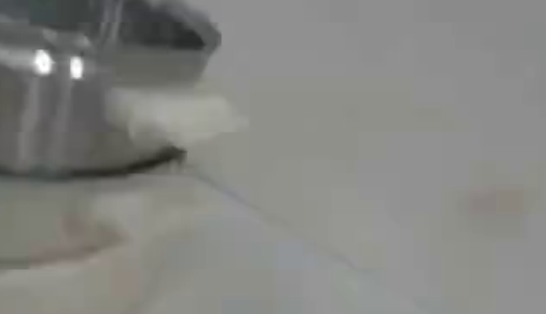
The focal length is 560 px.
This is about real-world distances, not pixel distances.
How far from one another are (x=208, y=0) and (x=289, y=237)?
11.27 inches

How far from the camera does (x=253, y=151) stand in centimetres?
67.2

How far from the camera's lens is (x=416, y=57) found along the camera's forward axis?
0.564m

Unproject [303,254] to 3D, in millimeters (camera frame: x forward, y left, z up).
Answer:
(616, -34, -109)

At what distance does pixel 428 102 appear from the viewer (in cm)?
56.5

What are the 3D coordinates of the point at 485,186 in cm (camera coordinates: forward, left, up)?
(55.0, -21.6, -2.9)

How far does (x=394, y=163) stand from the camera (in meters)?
0.592

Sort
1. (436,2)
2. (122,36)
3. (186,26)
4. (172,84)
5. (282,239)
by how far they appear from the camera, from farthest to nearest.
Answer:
(282,239) > (436,2) > (122,36) > (186,26) > (172,84)

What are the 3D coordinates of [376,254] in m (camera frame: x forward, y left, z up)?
(0.618, -0.118, -0.110)

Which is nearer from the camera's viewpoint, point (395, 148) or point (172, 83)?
point (172, 83)

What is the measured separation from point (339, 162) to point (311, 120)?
0.181 ft

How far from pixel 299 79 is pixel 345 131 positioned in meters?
0.077

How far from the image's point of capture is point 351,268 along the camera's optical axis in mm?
624

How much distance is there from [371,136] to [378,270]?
0.152 m

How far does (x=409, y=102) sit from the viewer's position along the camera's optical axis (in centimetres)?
57.4

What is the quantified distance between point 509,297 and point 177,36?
1.351 ft

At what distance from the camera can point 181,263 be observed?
1.708ft

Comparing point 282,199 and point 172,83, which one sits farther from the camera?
point 282,199

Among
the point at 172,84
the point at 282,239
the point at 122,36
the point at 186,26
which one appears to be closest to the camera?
the point at 172,84

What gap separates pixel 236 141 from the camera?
2.229ft

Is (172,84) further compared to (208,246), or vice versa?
(208,246)

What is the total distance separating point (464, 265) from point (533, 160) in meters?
0.132

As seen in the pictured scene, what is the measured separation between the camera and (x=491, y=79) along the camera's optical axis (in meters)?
0.530
